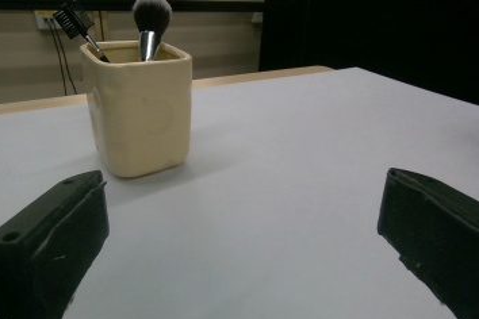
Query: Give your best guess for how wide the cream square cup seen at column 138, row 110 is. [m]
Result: Looks like 0.090 meters.
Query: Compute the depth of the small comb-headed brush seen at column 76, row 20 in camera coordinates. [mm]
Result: Close to 250 millimeters.
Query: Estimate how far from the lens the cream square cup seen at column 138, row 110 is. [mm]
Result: 240 millimeters.
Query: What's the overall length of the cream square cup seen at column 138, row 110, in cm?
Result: My estimate is 13.5 centimeters.
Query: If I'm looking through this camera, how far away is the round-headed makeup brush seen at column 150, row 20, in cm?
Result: The round-headed makeup brush seen at column 150, row 20 sits about 27.5 centimeters away.
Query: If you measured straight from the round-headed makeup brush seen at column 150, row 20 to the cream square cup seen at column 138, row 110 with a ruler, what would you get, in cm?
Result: I get 9.7 centimeters.
